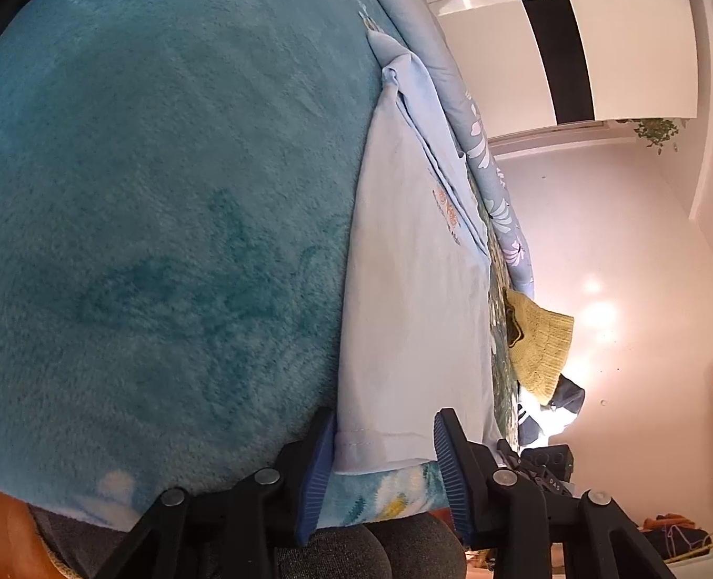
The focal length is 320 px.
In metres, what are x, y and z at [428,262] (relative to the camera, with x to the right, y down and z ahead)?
(0.055, -0.021, 0.246)

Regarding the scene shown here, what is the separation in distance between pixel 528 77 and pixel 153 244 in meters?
2.204

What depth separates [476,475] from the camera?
73mm

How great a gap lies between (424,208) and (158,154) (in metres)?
0.230

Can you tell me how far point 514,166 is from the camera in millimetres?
3234

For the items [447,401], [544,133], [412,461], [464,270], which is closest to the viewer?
[412,461]

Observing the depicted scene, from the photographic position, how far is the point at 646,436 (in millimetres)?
1332

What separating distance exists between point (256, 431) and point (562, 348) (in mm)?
900

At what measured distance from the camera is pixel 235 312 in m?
0.093

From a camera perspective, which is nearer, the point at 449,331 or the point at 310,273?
the point at 310,273

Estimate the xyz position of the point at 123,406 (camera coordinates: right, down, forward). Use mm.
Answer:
(-55, 25, 57)

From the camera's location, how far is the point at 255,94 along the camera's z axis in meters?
0.116

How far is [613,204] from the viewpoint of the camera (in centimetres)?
232.9

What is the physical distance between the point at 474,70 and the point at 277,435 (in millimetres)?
2119

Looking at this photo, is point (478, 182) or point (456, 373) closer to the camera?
point (456, 373)

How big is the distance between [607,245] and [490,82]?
5.726 ft

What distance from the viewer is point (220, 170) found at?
96mm

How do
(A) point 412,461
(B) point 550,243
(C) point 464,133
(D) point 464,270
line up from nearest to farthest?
(A) point 412,461, (D) point 464,270, (C) point 464,133, (B) point 550,243

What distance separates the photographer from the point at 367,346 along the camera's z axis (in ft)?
0.481

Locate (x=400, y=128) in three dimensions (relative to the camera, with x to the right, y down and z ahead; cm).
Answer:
(3.6, -14.8, 26.7)

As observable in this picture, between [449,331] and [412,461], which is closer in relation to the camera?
[412,461]

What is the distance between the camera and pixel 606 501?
0.049m

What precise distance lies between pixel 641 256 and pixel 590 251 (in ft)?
1.638
